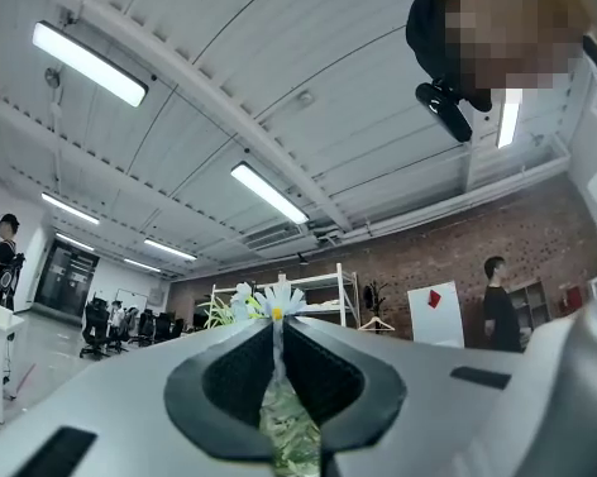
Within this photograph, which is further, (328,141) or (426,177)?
(426,177)

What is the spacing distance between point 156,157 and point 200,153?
613 millimetres

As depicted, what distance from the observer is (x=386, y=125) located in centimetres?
164.5

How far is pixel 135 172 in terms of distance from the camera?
6.451 ft

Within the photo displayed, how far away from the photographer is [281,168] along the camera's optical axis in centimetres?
192.4

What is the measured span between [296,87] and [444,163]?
6.789ft

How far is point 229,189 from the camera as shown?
8.084 feet

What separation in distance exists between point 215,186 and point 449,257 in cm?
339.1

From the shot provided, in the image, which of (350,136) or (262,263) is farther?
(262,263)

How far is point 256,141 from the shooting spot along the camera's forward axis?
1585 millimetres

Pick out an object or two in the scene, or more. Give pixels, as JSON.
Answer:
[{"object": "white daisy", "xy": [277, 299]}]

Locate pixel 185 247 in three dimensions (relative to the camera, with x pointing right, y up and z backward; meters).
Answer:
(-2.762, -0.258, -4.195)

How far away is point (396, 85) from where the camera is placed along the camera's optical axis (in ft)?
4.13

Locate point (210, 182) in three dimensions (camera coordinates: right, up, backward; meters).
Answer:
(-1.175, 0.745, -2.317)

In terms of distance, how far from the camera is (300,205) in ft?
9.43

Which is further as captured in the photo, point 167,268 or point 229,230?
point 167,268

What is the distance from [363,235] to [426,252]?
96.4 cm

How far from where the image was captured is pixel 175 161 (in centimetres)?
190.4
